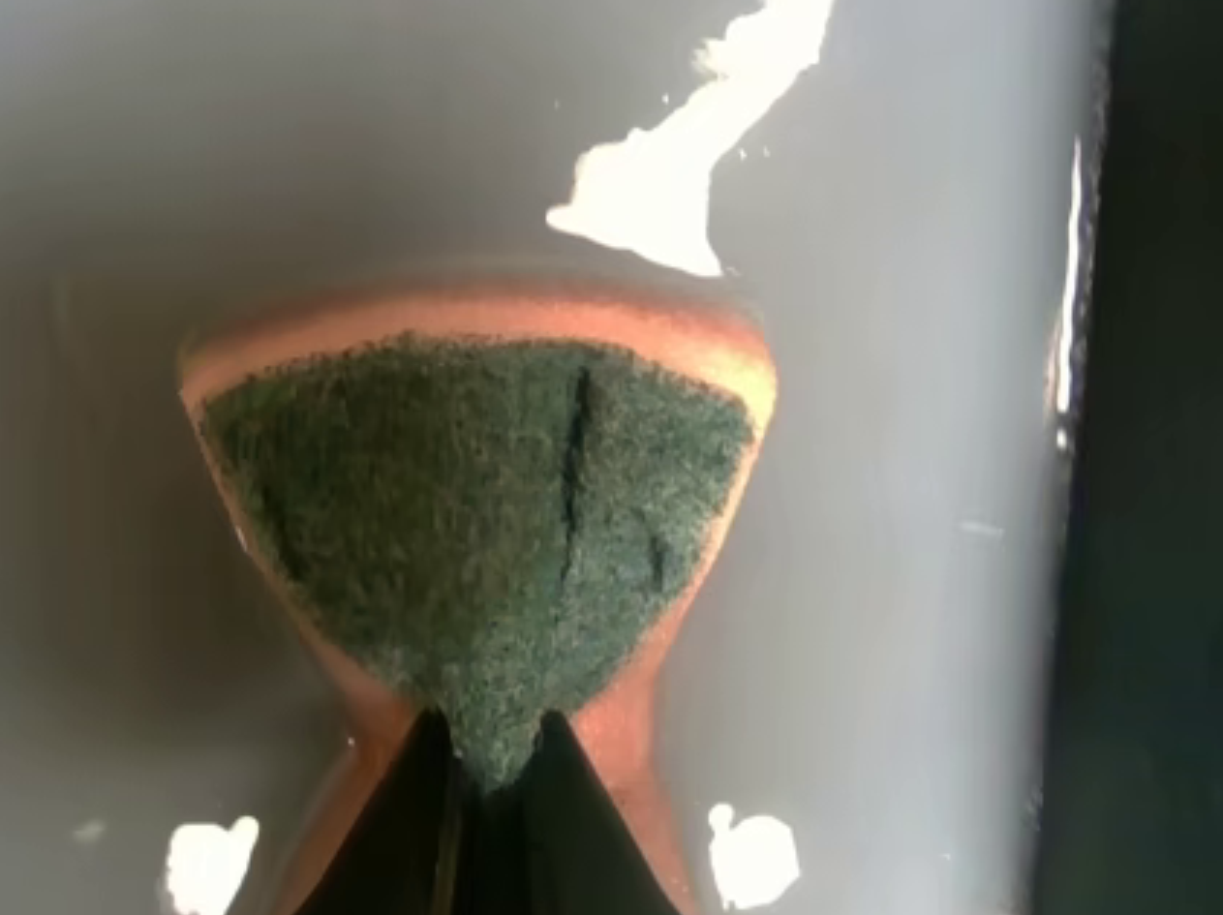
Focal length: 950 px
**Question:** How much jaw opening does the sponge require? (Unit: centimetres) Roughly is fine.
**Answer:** About 5 cm

